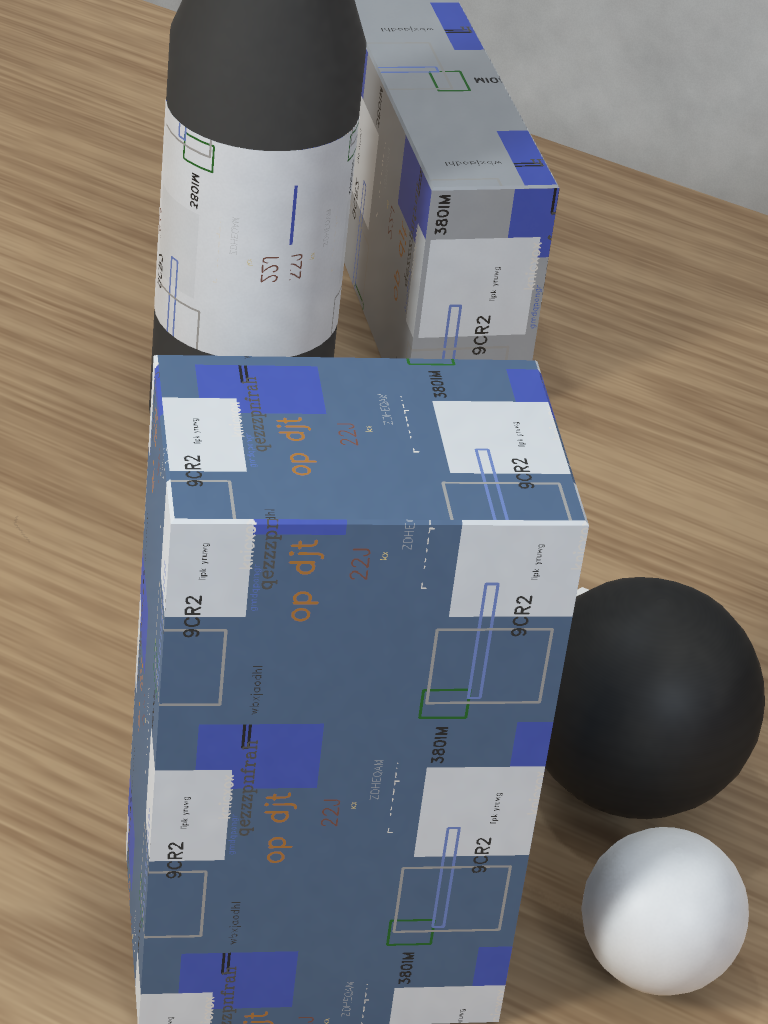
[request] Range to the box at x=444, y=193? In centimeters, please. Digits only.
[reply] 83
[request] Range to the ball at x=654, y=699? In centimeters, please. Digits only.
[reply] 69
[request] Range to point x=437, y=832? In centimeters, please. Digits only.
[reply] 62
